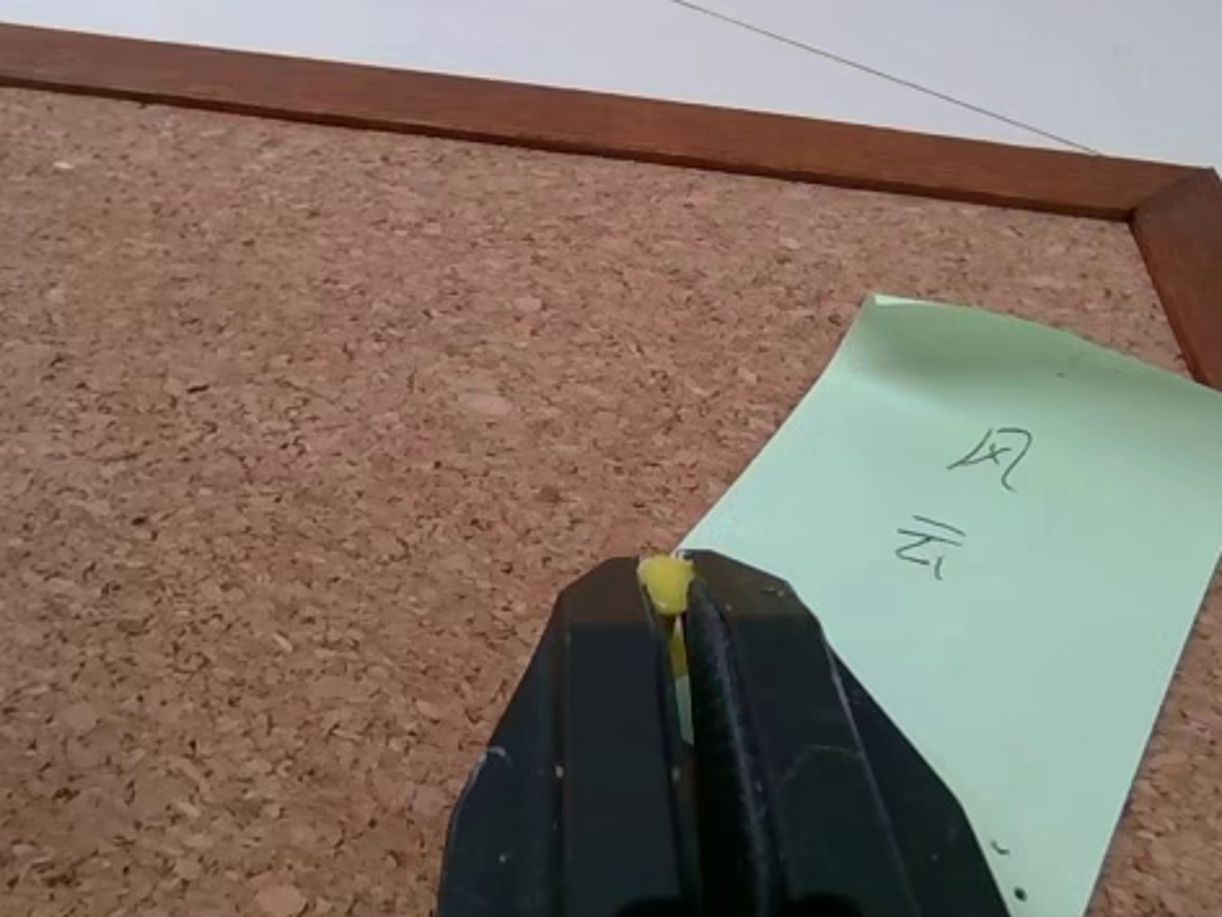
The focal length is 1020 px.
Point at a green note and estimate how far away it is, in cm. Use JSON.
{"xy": [1000, 503], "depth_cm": 12.1}
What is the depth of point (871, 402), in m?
0.131
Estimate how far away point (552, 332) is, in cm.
13.7
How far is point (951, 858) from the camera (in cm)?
6.3
